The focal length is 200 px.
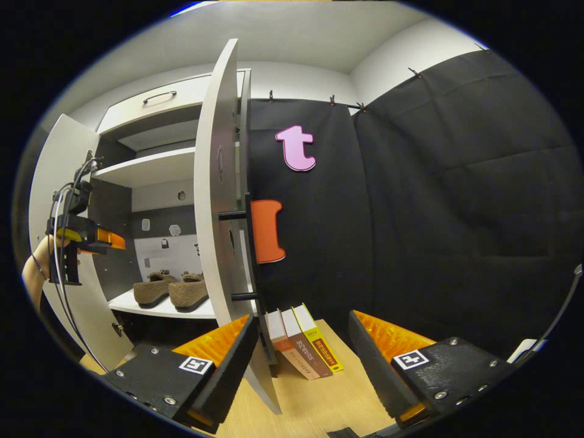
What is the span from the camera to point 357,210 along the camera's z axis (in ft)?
3.357

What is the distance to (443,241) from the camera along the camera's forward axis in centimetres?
65.3

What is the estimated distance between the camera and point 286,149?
3.263ft

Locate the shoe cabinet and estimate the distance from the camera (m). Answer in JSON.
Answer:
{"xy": [152, 170], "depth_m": 0.520}

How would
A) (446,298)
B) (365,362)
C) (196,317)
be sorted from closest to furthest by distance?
(365,362), (196,317), (446,298)

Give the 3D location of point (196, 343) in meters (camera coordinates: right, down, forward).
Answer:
(-0.061, 0.088, 0.087)

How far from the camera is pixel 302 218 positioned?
0.975 m

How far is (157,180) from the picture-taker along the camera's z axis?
2.095ft

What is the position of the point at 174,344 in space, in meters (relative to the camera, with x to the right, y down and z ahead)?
(-0.401, 0.469, 0.426)

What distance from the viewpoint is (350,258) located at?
98.6cm

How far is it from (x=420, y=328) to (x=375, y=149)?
1.167m

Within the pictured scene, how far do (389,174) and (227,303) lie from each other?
3.471ft

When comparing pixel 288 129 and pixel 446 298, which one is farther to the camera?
pixel 288 129

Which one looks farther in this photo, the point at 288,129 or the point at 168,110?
the point at 288,129

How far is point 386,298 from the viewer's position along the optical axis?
0.900m

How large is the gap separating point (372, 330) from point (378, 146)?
117.5 centimetres

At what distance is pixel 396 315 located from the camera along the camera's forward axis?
0.816 m

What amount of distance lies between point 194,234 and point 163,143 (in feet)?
1.585
